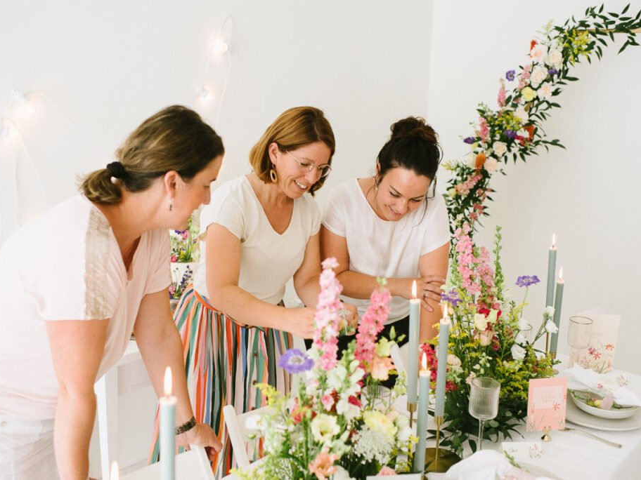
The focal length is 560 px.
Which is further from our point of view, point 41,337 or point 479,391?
point 479,391

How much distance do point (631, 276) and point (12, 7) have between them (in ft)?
10.5

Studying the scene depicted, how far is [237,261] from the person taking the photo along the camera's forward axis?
5.30 feet

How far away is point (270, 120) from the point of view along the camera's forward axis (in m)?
3.03

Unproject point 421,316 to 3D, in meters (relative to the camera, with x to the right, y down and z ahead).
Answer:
(0.35, 0.26, 1.94)

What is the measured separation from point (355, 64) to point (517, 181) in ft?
3.99

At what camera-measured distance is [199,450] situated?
1355mm

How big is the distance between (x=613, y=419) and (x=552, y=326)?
0.31 meters

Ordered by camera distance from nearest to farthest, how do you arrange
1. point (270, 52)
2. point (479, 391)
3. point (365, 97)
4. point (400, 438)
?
point (400, 438) → point (479, 391) → point (270, 52) → point (365, 97)

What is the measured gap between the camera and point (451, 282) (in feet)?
4.66

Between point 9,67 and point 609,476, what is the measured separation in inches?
89.2

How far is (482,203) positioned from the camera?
131 inches

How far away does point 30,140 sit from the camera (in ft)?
6.92

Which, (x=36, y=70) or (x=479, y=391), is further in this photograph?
(x=36, y=70)

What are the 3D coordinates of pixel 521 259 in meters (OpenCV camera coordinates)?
(1.23, 0.12, 3.48)

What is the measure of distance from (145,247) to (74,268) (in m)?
0.28

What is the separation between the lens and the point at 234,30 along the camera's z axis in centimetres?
277

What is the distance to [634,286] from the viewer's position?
308 centimetres

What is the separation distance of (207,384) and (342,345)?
1.70 ft

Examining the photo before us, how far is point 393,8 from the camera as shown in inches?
141

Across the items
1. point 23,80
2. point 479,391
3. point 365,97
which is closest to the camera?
point 479,391

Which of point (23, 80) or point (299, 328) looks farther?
point (23, 80)

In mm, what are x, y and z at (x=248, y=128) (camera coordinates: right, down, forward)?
(-378, -588, 2918)
